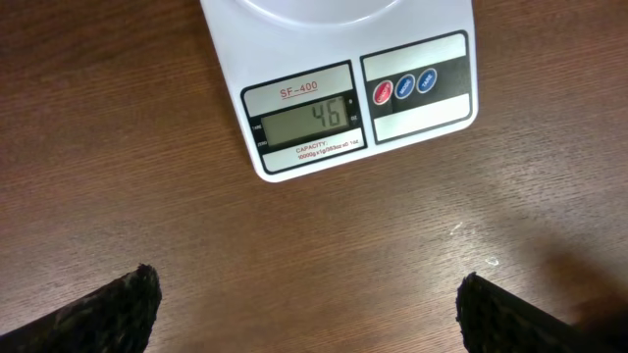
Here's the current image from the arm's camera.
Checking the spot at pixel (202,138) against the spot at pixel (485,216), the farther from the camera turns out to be the spot at pixel (485,216).
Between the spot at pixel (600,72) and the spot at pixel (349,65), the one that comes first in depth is the spot at pixel (349,65).
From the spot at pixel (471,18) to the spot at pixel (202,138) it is eighteen centimetres.
